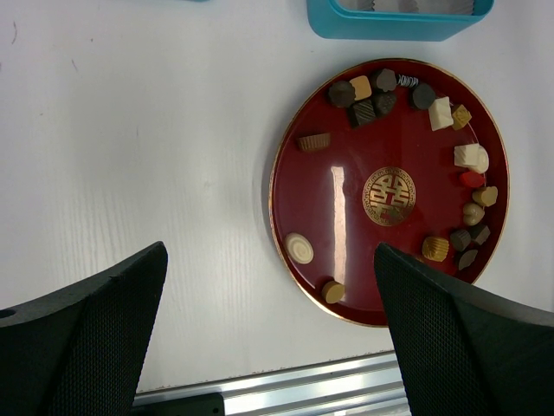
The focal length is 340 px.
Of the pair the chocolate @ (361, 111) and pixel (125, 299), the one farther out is the chocolate @ (361, 111).
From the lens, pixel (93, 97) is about 0.319 metres away.
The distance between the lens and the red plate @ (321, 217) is 0.381 metres.
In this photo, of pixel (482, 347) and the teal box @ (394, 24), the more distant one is the teal box @ (394, 24).
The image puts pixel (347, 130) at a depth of 0.377 metres.
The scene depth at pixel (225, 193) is 0.357 metres.
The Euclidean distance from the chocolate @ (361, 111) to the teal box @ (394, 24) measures 0.089 metres.
